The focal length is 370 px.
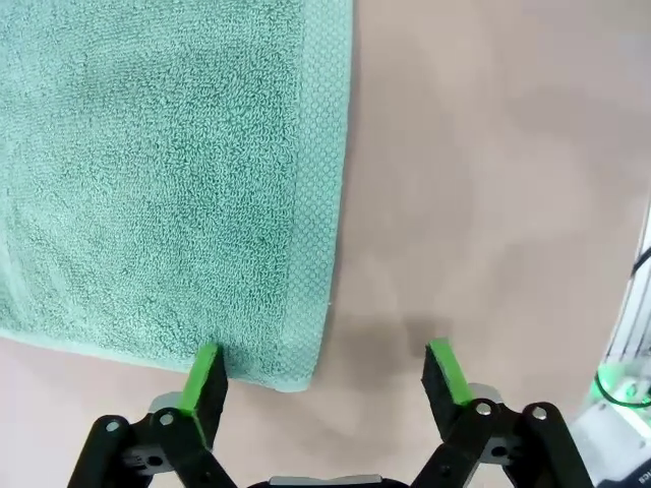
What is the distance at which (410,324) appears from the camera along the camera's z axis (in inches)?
5.77

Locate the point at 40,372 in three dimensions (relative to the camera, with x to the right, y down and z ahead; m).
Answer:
(-0.165, 0.071, 0.159)

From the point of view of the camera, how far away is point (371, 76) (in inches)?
4.60

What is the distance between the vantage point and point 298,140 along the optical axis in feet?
0.40

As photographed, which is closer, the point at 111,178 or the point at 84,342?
the point at 111,178

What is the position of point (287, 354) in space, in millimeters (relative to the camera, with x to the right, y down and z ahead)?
(-16, 43, 149)

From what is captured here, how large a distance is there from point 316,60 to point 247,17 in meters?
0.03

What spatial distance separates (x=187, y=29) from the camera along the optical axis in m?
0.11

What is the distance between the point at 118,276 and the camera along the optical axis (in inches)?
5.50

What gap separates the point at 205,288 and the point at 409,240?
0.08 metres

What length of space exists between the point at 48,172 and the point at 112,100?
0.148 ft

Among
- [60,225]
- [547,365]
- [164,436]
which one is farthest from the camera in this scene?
[547,365]

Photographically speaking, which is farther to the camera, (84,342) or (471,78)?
(84,342)

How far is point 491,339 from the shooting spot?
14.9 centimetres

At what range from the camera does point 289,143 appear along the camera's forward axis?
0.404 ft

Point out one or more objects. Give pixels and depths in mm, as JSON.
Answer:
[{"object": "towel", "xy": [174, 173], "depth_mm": 126}]

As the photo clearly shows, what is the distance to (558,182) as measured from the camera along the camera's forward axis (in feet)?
0.42

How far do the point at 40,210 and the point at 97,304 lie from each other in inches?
2.00
